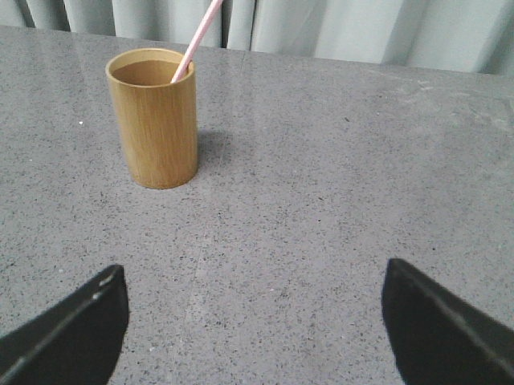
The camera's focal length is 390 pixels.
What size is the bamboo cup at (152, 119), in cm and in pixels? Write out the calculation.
True span ≈ 14.6 cm
Opposite edges: (149, 48), (156, 188)
Span in the image = √((156 − 149)² + (188 − 48)²) = 140 px
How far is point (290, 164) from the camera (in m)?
0.49
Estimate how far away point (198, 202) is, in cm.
42.8
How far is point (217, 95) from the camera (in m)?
0.59
